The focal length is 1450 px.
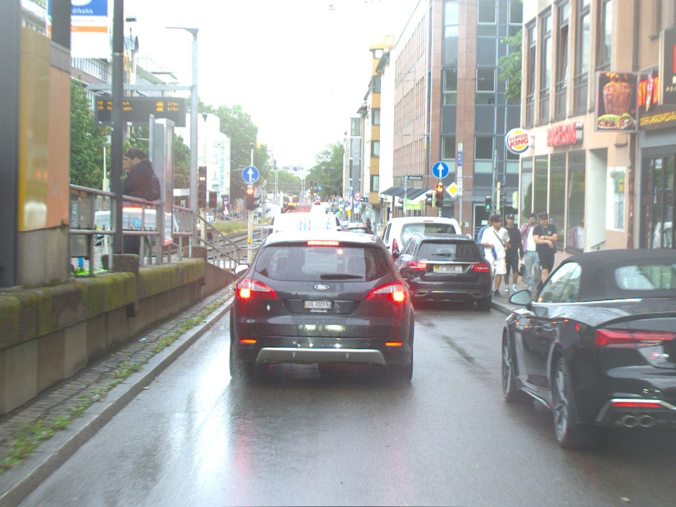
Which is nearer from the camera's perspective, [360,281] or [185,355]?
[360,281]

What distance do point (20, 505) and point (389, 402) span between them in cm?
570

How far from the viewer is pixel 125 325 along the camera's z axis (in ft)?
51.8

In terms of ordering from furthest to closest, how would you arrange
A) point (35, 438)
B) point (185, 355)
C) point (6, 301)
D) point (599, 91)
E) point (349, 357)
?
point (599, 91)
point (185, 355)
point (349, 357)
point (6, 301)
point (35, 438)

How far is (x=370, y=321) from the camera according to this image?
1318cm

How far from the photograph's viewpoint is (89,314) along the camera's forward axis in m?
12.8

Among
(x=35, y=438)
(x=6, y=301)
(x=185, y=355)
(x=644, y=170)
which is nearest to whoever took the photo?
(x=35, y=438)

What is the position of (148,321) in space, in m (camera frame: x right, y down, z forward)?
(-2.30, 0.82, 17.63)

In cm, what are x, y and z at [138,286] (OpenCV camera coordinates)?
(-219, 36, 1596)

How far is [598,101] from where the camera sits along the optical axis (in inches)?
1153

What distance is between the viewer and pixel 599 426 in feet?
30.7

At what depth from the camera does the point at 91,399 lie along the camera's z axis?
458 inches

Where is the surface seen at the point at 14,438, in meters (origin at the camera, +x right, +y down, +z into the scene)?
(-2.11, 1.20, 9.45)

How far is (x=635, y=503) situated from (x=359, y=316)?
15.9 feet

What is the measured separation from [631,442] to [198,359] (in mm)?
7982

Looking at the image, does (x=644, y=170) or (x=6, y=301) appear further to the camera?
(x=644, y=170)

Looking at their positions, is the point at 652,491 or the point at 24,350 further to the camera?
the point at 24,350

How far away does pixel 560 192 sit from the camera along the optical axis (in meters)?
34.3

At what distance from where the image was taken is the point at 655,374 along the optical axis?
9.26 m

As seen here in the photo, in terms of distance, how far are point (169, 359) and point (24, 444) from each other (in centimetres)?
653

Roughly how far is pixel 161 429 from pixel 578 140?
70.2 ft

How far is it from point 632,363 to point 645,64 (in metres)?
16.8

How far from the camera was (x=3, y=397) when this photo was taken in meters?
9.88
